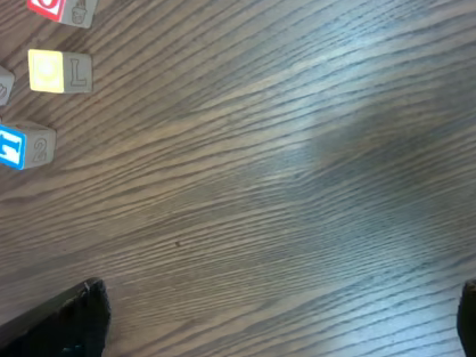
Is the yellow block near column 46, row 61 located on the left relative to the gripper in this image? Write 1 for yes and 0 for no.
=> 1
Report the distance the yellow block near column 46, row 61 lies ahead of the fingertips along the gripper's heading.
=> 20.0 cm ahead.
